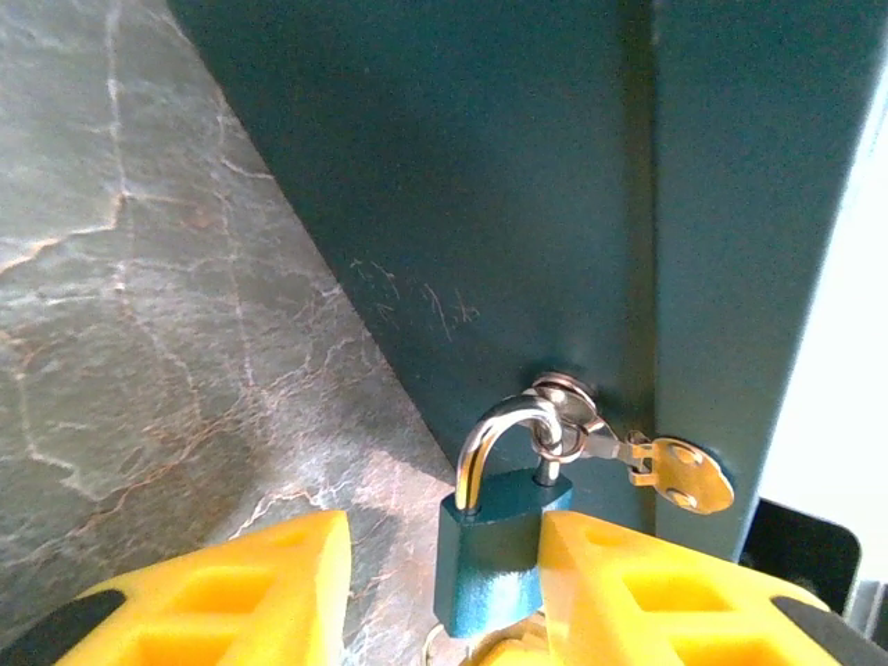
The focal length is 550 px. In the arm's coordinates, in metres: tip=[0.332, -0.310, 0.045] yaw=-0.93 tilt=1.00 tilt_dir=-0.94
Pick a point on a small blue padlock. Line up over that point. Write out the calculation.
Small blue padlock: pixel (489, 562)
Spot straight below the gripper: (444, 536)
Gap right in the image ≈ -0.002 m
Gap up in the image ≈ 0.001 m
Image right, in the arm's axes = (cos(yaw), sin(yaw)) = (cos(-0.93), sin(-0.93)) = (0.598, -0.802)
Image up, in the arm's axes = (-sin(yaw), cos(yaw)) = (0.802, 0.598)
Move = gap right × image right + gap up × image up = -0.002 × (0.598, -0.802) + 0.001 × (0.802, 0.598) = (0.000, 0.002) m
Goal = tip + move = (0.332, -0.310) + (0.000, 0.002) = (0.332, -0.308) m
Length of the move = √(0.000² + 0.002²) = 0.002 m
Lined up already (within 0.02 m)? 0.002 < 0.02, so yes
